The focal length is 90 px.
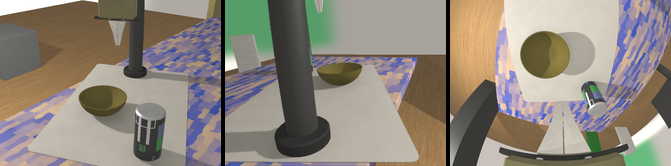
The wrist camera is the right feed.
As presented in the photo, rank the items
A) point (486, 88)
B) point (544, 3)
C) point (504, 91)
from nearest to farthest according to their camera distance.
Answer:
1. point (544, 3)
2. point (504, 91)
3. point (486, 88)

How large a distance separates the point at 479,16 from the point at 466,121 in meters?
1.280

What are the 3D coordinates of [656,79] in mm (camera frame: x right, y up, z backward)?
(2060, 70, -1239)

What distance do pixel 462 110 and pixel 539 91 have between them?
1.137 metres

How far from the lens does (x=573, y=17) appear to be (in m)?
0.227

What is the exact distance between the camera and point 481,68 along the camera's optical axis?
107.6 centimetres

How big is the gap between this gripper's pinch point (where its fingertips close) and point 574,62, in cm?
22.0

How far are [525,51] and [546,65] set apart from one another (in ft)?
0.274

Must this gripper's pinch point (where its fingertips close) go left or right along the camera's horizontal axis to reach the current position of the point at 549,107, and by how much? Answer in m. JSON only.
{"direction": "left", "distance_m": 0.057}

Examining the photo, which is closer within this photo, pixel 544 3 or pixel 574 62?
pixel 544 3

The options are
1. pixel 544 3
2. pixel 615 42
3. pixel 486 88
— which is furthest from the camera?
pixel 486 88

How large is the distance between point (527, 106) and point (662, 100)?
2.816 metres

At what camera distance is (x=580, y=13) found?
0.218 meters

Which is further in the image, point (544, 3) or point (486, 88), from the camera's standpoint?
point (486, 88)

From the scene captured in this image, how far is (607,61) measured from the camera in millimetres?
306

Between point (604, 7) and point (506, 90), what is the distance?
1.629 ft

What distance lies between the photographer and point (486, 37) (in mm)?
834

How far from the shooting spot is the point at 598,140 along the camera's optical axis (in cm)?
138.7

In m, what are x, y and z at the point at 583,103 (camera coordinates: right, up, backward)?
(0.107, -0.096, -0.421)

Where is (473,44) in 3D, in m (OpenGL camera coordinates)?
(-1.258, 0.558, -0.852)

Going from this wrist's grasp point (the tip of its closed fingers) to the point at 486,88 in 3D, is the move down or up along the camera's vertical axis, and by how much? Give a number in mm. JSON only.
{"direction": "down", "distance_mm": 55}

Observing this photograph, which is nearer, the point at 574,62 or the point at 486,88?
the point at 574,62

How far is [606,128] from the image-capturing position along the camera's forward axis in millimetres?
2067

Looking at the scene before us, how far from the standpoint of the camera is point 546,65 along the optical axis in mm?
304

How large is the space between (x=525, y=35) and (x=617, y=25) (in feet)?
0.991

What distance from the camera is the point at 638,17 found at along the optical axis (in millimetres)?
199

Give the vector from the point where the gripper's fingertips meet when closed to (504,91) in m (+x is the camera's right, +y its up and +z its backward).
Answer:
(-0.258, -0.014, -0.260)
